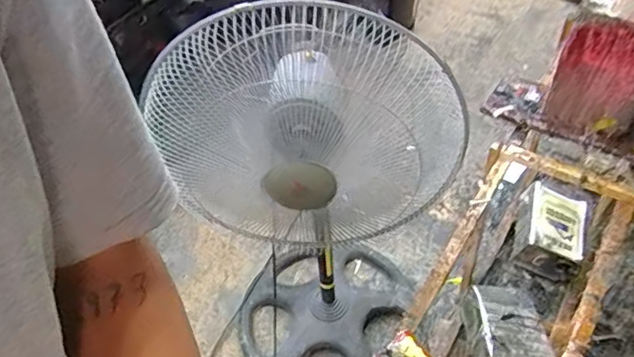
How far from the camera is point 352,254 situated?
1.538 m

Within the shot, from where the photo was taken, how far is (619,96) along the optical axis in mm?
1017

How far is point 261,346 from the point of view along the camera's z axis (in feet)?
4.438

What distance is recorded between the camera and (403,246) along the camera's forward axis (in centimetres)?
157.9

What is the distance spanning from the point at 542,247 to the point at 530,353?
0.328m

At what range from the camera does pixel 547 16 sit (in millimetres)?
2405

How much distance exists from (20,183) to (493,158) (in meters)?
0.975

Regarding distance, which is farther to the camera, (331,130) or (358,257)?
(358,257)

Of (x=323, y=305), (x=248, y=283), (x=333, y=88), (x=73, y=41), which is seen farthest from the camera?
(x=248, y=283)

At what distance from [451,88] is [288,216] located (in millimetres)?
427

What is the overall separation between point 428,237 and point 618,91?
71.3 centimetres

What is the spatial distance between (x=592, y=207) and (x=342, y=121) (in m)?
1.142

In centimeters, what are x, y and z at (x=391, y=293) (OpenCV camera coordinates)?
(20.6, 32.0, 144.1)

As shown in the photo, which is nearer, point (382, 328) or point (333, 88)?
point (333, 88)

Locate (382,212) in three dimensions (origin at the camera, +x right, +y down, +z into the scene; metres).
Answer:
(0.112, 0.059, 0.888)

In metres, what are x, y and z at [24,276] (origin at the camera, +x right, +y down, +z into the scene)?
(-0.148, 0.050, 0.260)

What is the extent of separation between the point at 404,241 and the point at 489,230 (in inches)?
10.19

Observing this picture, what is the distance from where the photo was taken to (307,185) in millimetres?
753

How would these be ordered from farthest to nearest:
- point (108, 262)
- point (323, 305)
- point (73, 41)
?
point (323, 305), point (108, 262), point (73, 41)

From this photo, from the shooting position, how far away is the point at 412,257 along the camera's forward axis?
1538 millimetres

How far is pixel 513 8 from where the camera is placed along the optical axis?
7.882 ft

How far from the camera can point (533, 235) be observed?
140.2 cm

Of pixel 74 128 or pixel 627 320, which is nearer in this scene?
pixel 74 128
